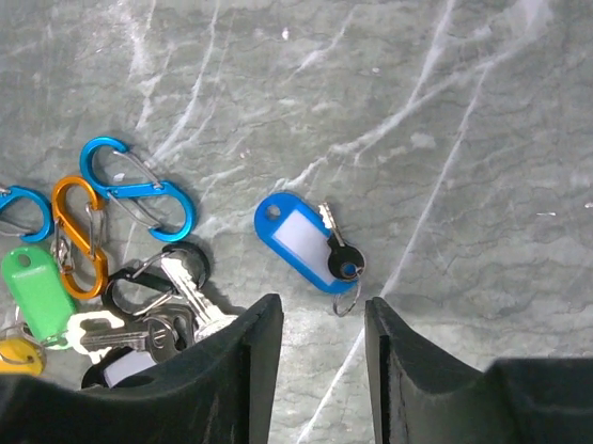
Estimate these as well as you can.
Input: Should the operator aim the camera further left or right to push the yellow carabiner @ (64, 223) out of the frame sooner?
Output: right
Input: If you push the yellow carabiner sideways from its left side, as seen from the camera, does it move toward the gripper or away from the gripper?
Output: toward the gripper
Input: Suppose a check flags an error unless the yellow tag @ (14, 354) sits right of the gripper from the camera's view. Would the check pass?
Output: no
